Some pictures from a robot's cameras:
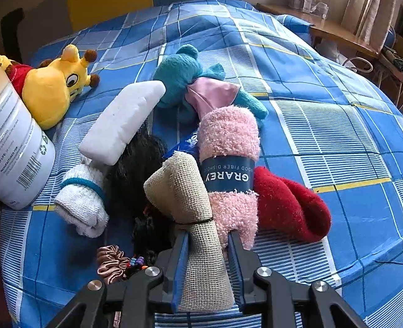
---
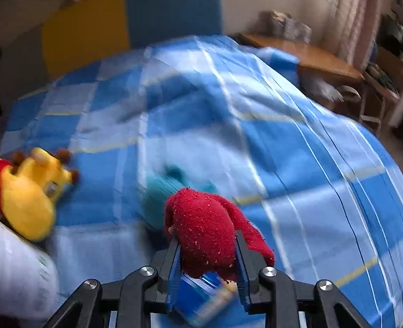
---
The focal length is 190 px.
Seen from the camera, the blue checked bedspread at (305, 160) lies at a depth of 30.4 centimeters.
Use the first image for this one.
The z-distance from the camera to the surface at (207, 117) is 15.2 centimeters.
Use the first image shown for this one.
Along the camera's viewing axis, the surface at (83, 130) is 24.1 centimeters out.
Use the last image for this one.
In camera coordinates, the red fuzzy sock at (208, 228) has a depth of 10.2 centimeters.
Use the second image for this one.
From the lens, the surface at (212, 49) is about 50.8 centimeters away.
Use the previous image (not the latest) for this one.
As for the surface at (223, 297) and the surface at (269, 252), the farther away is the surface at (269, 252).
